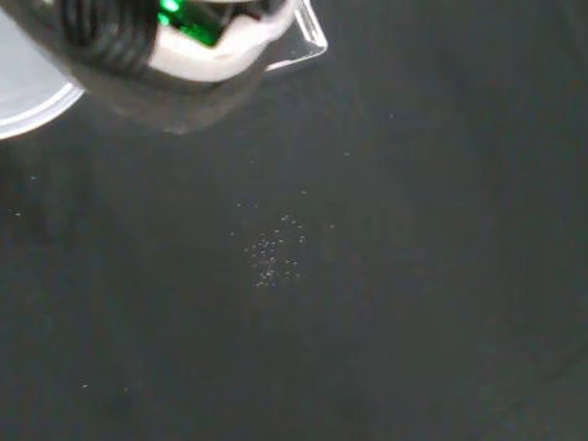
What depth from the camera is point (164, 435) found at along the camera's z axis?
13.53 inches

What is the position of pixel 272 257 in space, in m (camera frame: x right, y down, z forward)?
(-0.011, 0.019, 0.391)

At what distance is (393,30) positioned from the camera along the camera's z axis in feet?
1.532

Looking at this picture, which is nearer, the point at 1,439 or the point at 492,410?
the point at 1,439

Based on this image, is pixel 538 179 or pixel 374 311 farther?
pixel 538 179

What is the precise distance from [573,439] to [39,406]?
12.83 inches

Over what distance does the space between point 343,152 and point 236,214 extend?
8.0 centimetres

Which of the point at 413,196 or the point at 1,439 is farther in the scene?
the point at 413,196

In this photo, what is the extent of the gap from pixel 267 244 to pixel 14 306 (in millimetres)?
125

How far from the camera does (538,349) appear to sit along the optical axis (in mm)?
475

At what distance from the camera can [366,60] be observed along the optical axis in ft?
1.478

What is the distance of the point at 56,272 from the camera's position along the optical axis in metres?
0.334

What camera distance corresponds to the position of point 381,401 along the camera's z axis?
15.99 inches

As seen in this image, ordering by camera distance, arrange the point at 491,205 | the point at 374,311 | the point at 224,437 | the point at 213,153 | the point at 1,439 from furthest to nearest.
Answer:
the point at 491,205
the point at 374,311
the point at 213,153
the point at 224,437
the point at 1,439

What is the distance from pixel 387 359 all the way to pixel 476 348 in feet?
0.221

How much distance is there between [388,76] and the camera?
0.457 m

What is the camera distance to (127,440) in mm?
335

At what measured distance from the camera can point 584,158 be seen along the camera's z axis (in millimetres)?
537

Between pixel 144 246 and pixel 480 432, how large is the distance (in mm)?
224

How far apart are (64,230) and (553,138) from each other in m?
0.342

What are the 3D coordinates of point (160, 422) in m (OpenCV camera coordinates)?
(-0.059, 0.091, 0.344)

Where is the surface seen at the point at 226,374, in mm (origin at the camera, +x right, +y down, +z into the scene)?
(-32, 74, 365)

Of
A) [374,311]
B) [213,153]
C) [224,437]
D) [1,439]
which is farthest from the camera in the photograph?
[374,311]
